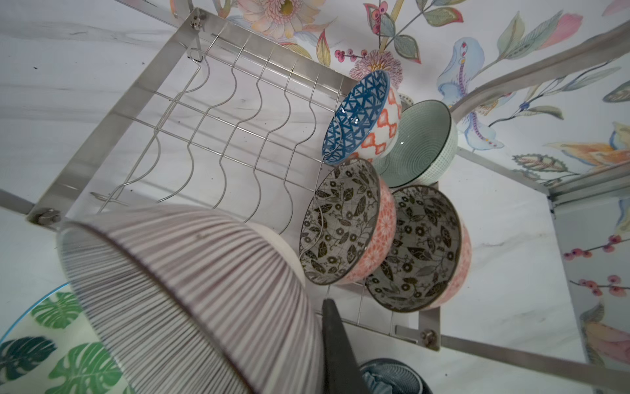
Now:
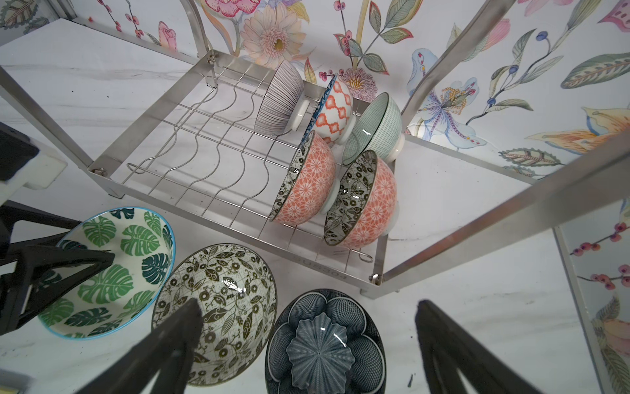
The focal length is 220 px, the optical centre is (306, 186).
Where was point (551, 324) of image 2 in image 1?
[558, 339]
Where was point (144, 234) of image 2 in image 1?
hidden
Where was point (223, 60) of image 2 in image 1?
[210, 23]
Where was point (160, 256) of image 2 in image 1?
hidden
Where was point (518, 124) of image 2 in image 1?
[542, 131]
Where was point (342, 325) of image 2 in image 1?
[387, 382]
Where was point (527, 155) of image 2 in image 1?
[538, 161]
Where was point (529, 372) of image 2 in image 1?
[543, 392]
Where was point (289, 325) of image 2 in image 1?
out of view
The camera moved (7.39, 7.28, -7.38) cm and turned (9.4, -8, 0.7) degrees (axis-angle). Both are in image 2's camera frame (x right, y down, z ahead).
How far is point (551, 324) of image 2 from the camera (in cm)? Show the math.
Same point in image 1: (558, 339)
Lens distortion: small, but non-square pixels can throw off triangulation
Estimated depth ≈ 30.5 cm
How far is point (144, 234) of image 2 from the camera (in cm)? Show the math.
Same point in image 1: hidden, so can't triangulate
Estimated depth ≈ 27.7 cm
